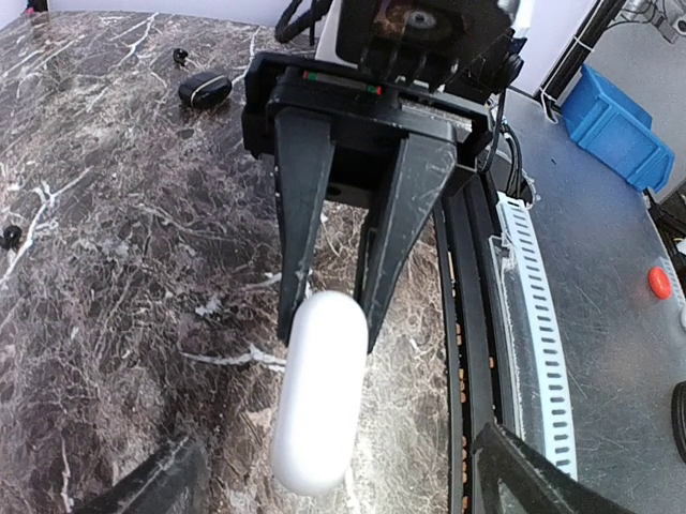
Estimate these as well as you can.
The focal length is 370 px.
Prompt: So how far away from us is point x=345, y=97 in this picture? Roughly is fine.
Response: Depth: 12 centimetres.

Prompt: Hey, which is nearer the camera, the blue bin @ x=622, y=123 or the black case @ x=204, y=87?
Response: The black case is nearer the lens.

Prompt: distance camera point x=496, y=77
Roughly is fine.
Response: Depth: 33 centimetres.

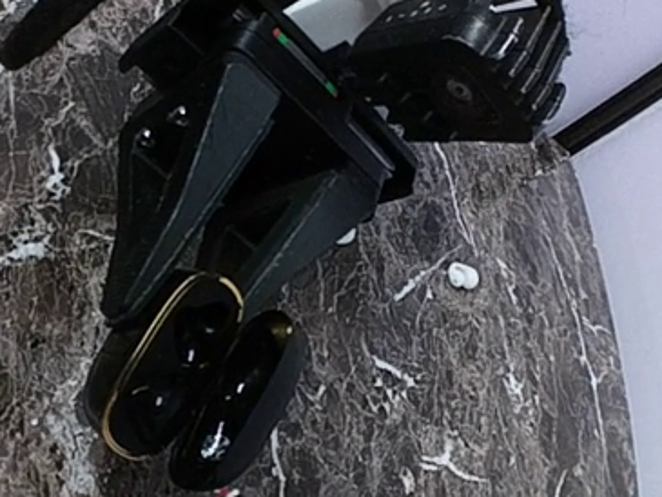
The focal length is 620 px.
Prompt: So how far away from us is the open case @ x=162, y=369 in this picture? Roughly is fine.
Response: Depth: 15 centimetres.

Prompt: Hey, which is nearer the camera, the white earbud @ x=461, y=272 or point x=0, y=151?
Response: Point x=0, y=151 is nearer the lens.

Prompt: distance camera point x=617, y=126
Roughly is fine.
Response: Depth: 81 centimetres.

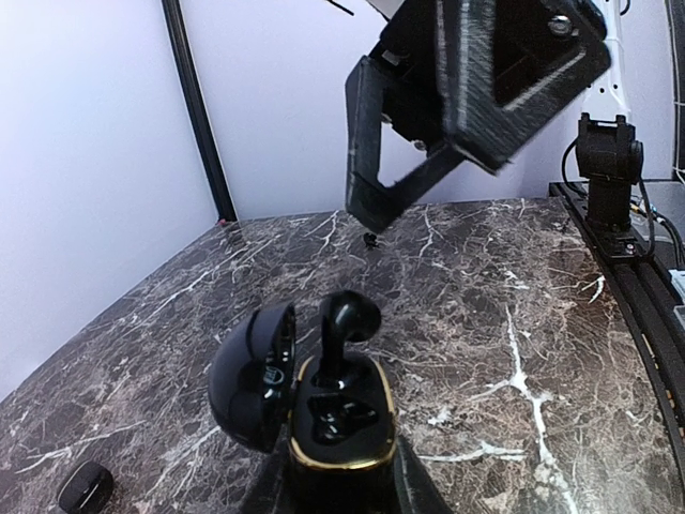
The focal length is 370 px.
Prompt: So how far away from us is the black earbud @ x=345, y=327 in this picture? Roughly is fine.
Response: Depth: 10 centimetres.

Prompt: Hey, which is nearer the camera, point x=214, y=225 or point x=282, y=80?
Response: Point x=282, y=80 is nearer the lens.

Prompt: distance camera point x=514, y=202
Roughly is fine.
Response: Depth: 55 centimetres.

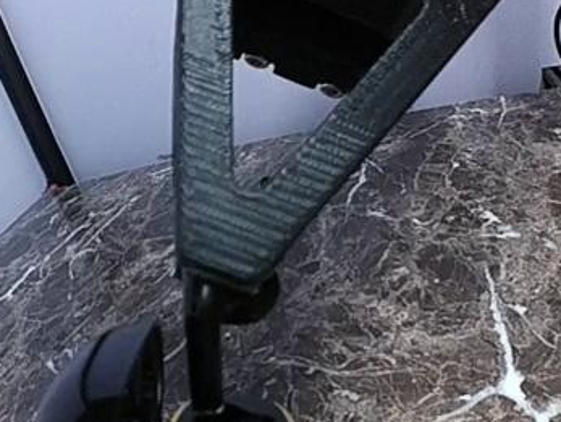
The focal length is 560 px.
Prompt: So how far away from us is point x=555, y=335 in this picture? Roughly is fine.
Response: Depth: 26 centimetres.

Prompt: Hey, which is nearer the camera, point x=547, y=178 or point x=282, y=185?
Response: Point x=282, y=185 is nearer the lens.

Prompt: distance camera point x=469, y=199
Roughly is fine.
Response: Depth: 41 centimetres.

